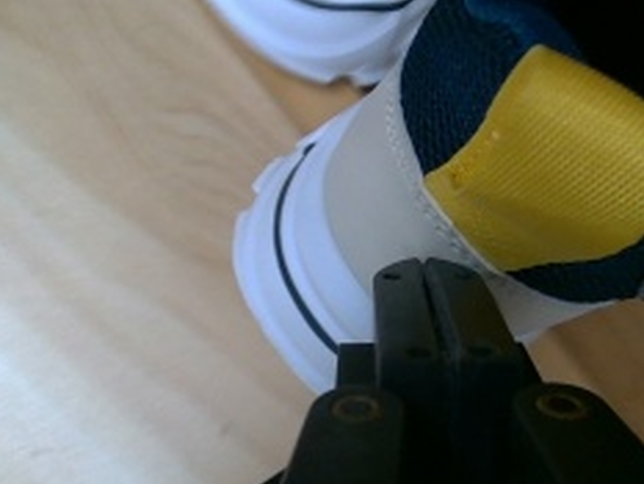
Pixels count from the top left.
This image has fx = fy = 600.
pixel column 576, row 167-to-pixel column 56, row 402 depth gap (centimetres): 7.6
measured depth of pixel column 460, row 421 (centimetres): 7.3
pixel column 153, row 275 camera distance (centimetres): 17.6
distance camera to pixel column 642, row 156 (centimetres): 7.4
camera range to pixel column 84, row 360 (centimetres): 16.9
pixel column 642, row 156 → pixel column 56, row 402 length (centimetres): 15.5
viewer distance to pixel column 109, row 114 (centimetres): 18.3
